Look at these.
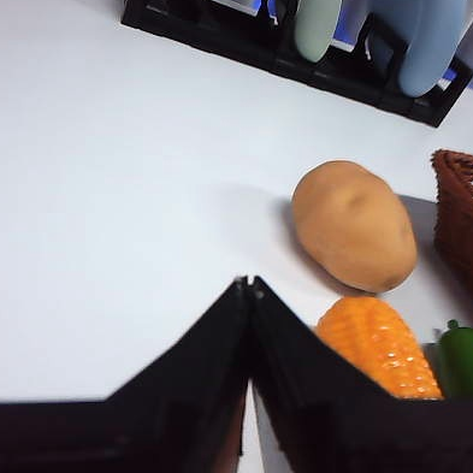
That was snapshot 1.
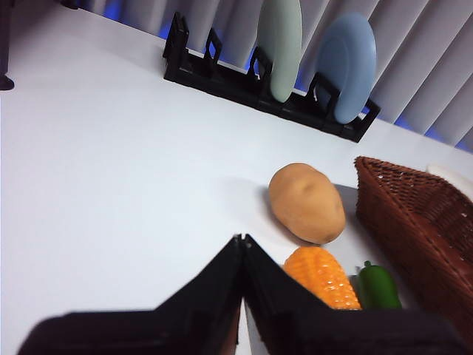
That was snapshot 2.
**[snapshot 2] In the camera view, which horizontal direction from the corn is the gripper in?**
Left.

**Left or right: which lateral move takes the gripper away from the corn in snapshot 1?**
Left.

